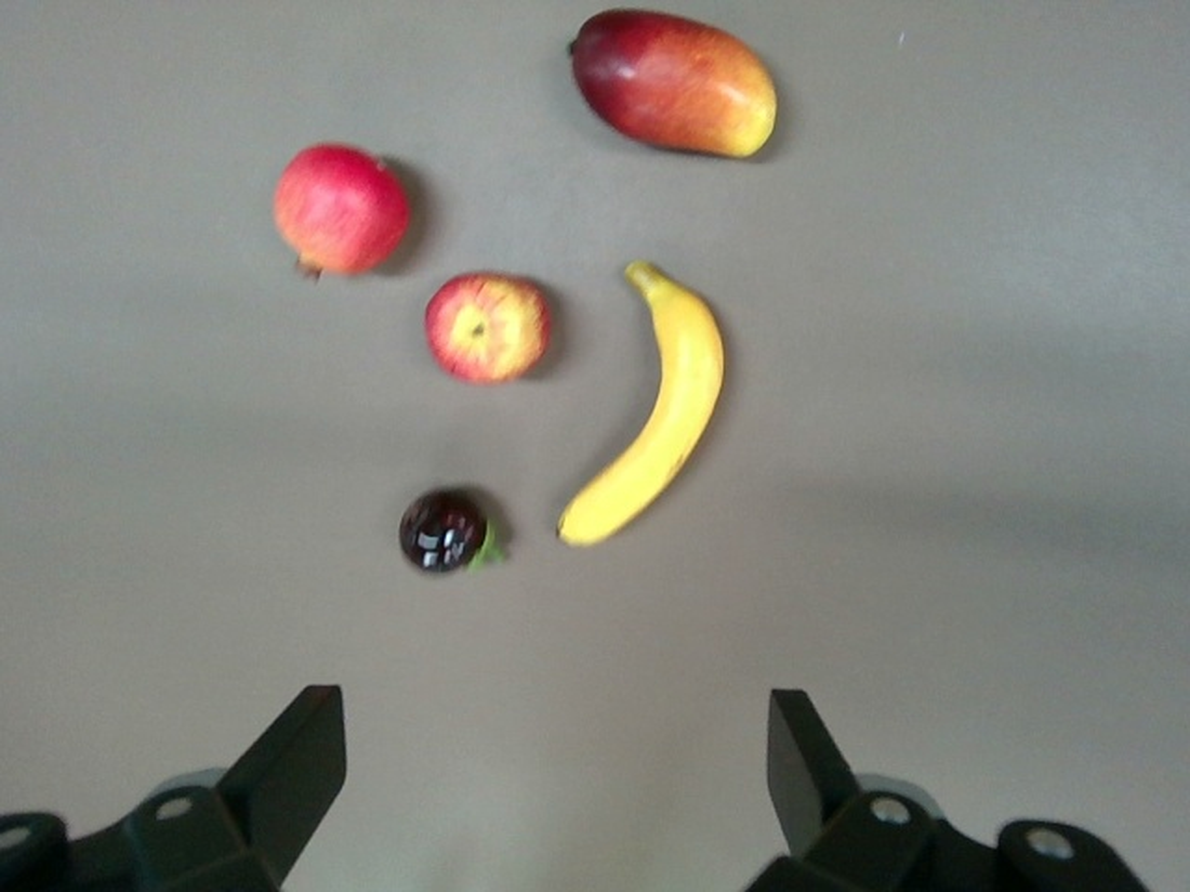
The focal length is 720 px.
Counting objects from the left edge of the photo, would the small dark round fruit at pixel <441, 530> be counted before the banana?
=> Yes.
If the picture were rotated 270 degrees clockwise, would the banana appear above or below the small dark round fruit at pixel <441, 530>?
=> Above.
